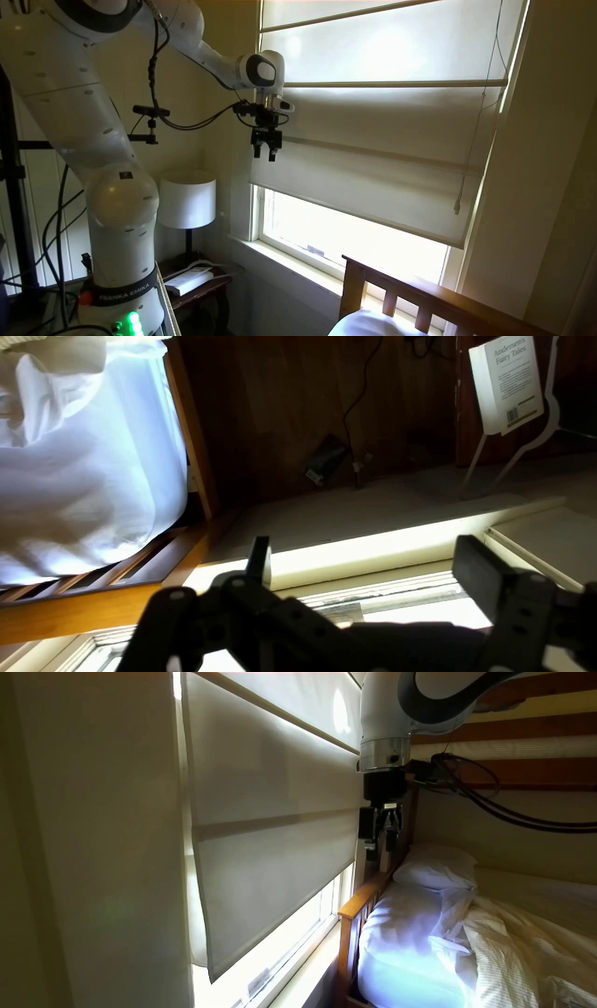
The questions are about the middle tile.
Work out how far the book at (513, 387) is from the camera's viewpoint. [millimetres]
Its depth is about 731 millimetres.
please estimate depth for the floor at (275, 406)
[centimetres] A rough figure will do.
Maybe 127 centimetres.
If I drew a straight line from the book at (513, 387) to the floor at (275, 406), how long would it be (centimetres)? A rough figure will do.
Roughly 78 centimetres in a straight line.
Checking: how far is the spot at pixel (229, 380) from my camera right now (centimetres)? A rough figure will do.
Somewhere near 125 centimetres.
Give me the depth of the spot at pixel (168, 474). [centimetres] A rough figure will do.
The spot at pixel (168, 474) sits about 73 centimetres away.
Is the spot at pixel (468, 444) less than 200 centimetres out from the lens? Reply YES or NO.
YES
